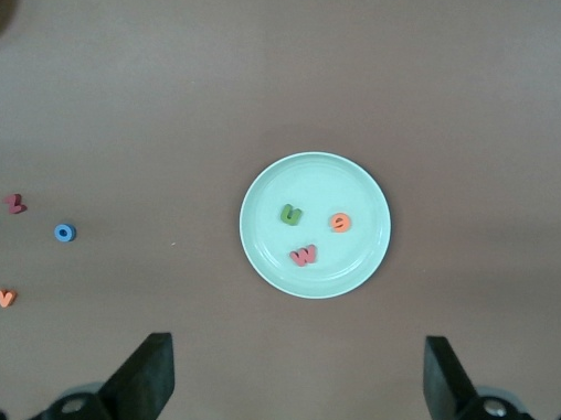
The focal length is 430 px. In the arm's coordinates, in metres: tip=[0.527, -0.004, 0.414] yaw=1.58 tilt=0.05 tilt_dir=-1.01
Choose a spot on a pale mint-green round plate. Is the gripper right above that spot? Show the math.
Pale mint-green round plate: pixel (321, 183)
Going straight down, the gripper lands at: (333, 191)
Offset right in the picture ≈ -0.015 m
Offset up in the picture ≈ 0.010 m
Picture right, in the arm's axes = (cos(yaw), sin(yaw)) = (cos(1.58), sin(1.58)) = (-0.009, 1.000)
Picture up, in the arm's axes = (-sin(yaw), cos(yaw)) = (-1.000, -0.009)
Move = offset right * picture right + offset up * picture up = -0.015 * (-0.009, 1.000) + 0.010 * (-1.000, -0.009) = (-0.010, -0.015) m
New position = tip + move = (0.527, -0.004) + (-0.010, -0.015) = (0.517, -0.019) m
Distance to move = sqrt((-0.010)^2 + (-0.015)^2) = 0.018 m
Lined up (within 0.02 m)? 0.018 < 0.02, so yes
